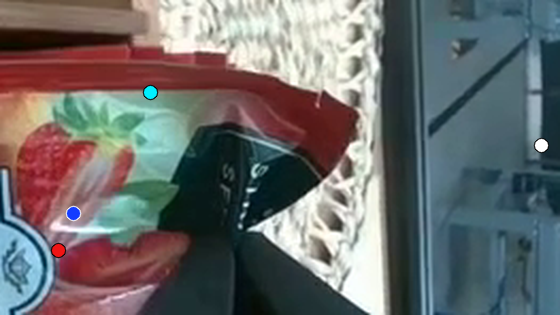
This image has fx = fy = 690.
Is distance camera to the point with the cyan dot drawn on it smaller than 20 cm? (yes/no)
Yes.

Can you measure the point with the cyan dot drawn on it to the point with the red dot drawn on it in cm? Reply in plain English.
Approximately 3 cm.

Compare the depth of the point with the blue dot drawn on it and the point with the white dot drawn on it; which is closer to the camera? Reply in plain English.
It looks like the point with the blue dot drawn on it is nearer.

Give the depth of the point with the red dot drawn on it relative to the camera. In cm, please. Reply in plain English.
About 10 cm from the camera.

